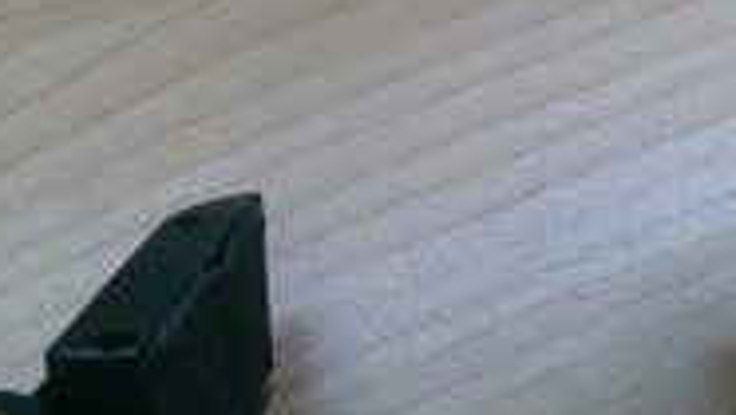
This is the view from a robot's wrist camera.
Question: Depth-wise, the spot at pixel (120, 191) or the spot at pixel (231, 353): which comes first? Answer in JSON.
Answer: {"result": "spot at pixel (231, 353)"}

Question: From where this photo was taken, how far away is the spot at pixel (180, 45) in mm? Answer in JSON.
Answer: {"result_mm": 135}

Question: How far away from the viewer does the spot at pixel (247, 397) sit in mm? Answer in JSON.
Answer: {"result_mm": 85}

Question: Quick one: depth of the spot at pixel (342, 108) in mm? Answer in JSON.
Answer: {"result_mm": 127}

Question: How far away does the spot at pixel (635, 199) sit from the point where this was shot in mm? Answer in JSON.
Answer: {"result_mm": 116}

